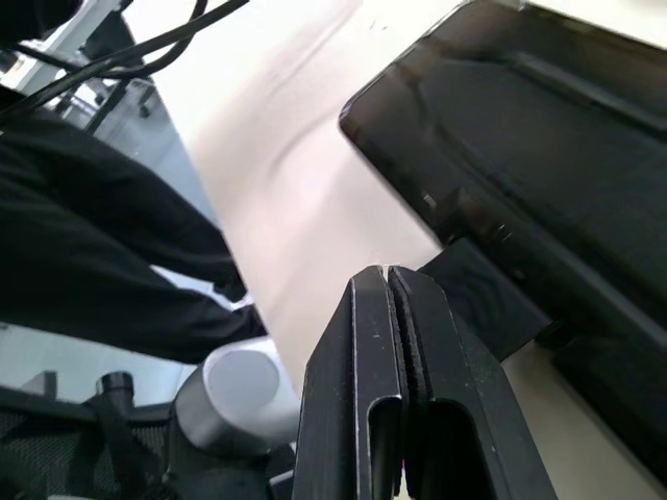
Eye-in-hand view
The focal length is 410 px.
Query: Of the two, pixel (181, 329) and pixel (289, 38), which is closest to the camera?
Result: Closer: pixel (289, 38)
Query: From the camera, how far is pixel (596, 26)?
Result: Maybe 12.5cm.
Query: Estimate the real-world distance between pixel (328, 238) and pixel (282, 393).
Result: Just about 21.2cm.
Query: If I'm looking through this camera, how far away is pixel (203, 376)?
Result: Close to 33.3cm.
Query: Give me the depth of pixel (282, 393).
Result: Looks like 33.9cm.
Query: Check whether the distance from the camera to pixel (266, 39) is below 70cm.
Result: Yes
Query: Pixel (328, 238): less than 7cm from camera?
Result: No
